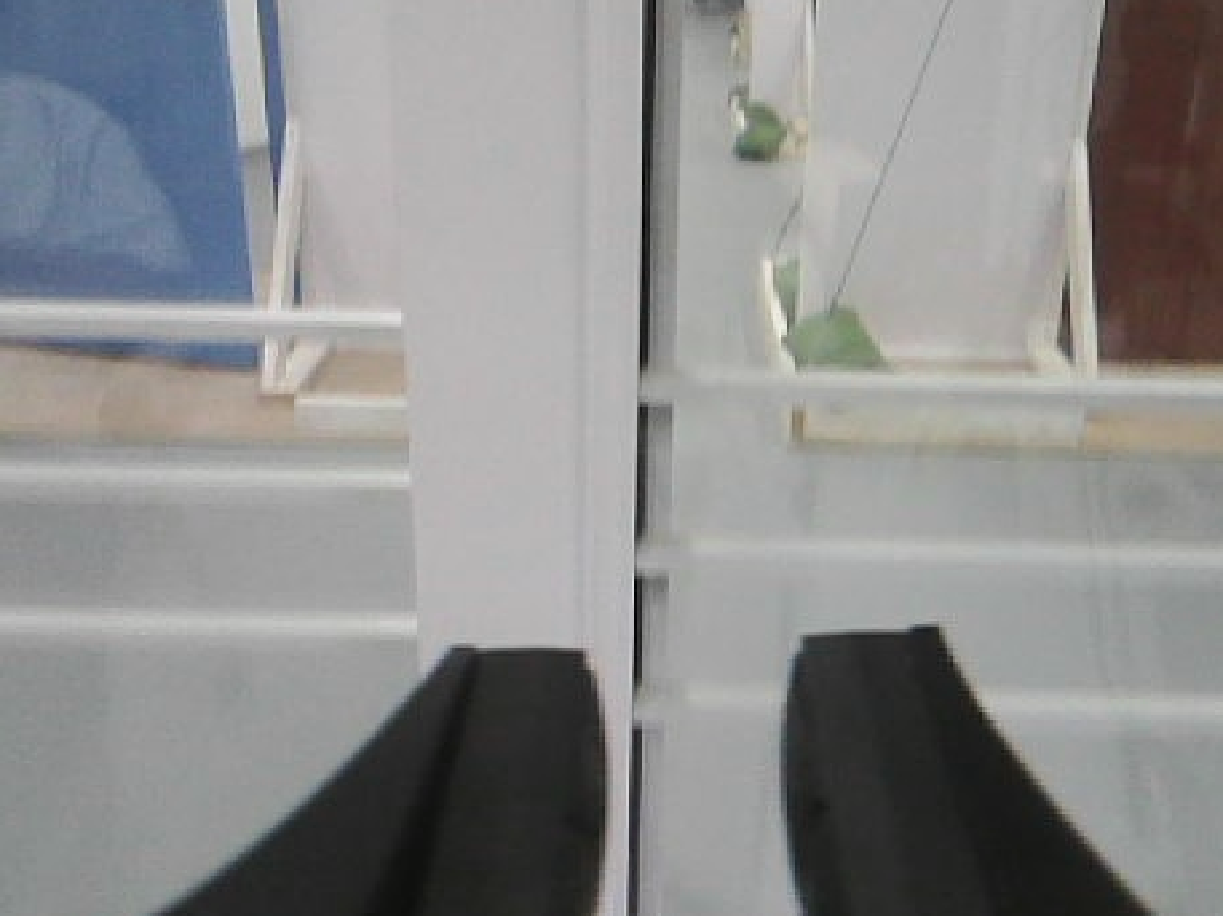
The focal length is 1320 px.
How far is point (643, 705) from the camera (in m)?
0.510
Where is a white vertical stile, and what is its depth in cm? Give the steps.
Position in the image: (509, 204)
Edge pixels: (410, 441), (635, 441)
Apparent size = 635 - 410 = 225 px
Actual size ≈ 7.9 cm
Distance from the camera = focal length · actual size / apparent size = 1320 · 7.9 / 225 = 46.3 cm
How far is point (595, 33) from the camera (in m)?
0.421
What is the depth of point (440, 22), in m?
0.447
